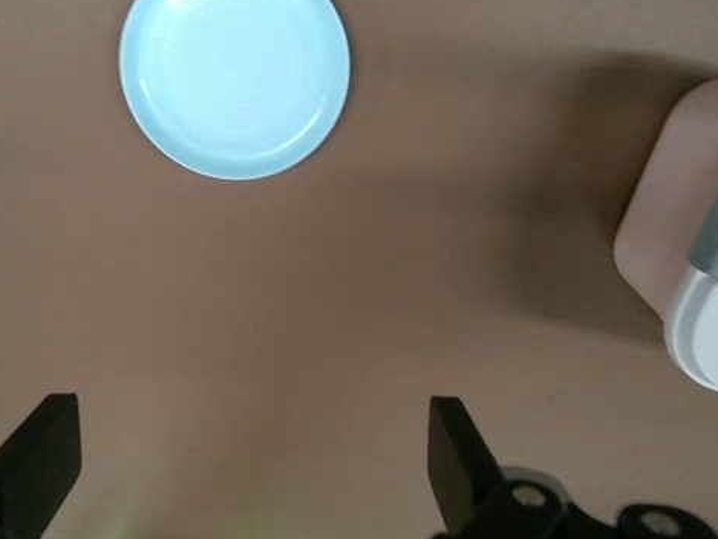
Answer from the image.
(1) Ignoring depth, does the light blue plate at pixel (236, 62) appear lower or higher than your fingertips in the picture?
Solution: higher
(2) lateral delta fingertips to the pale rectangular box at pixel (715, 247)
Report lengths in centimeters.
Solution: right by 28.5
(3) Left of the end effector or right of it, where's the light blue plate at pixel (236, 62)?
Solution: left
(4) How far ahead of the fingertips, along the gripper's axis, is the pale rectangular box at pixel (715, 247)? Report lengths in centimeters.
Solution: 21.9
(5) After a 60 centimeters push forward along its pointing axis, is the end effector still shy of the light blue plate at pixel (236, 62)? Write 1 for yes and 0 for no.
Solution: 0
